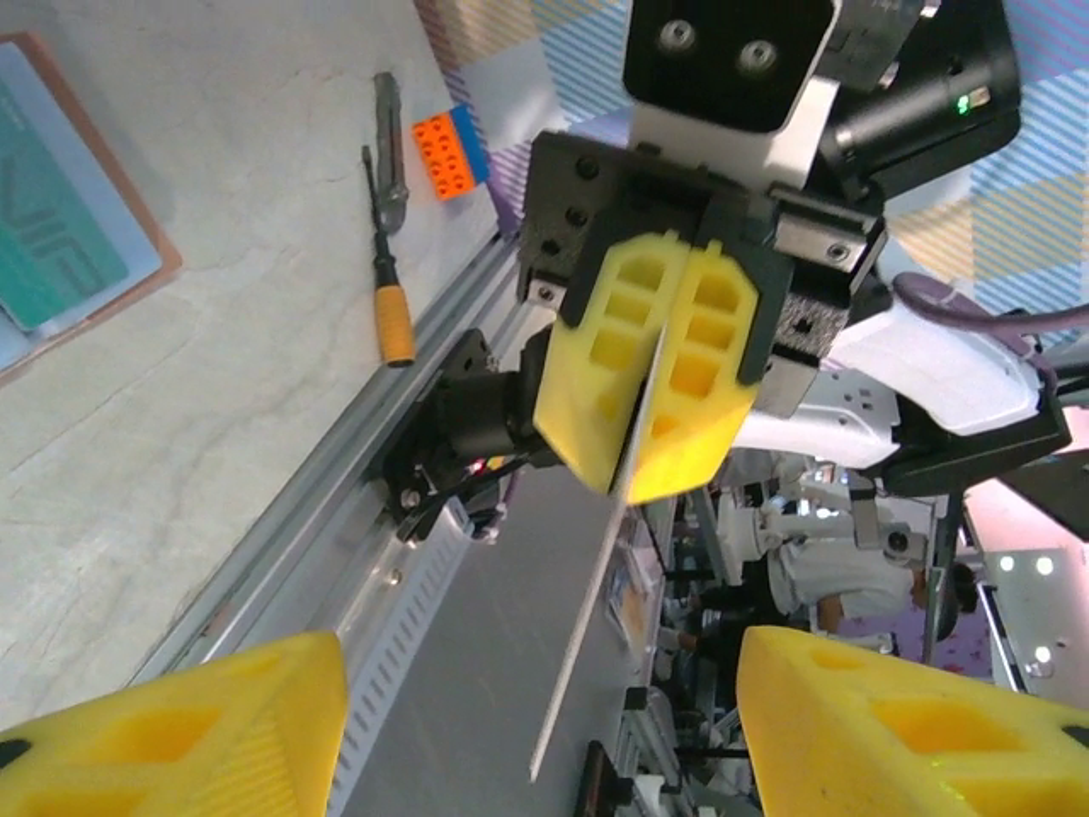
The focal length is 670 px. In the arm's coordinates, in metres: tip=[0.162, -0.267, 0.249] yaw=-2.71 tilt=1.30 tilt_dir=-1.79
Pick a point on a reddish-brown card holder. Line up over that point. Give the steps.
Reddish-brown card holder: at (77, 230)
Where the gripper would land: left of the image
Gap right in the image ~ 0.025 m
Gap up in the image ~ 0.171 m
Image right, in the arm's axes = (cos(yaw), sin(yaw)) = (cos(-2.71), sin(-2.71)) = (-0.908, -0.418)
Image up, in the arm's axes = (-sin(yaw), cos(yaw)) = (0.418, -0.908)
Move = gap right * image right + gap up * image up = 0.025 * (-0.908, -0.418) + 0.171 * (0.418, -0.908) = (0.049, -0.166) m
Target = tip + move = (0.162, -0.267) + (0.049, -0.166) = (0.211, -0.433) m
Length of the move = sqrt(0.049**2 + (-0.166)**2) = 0.173 m
Lined up before the move (within 0.02 m)? 0.173 >= 0.02, so no
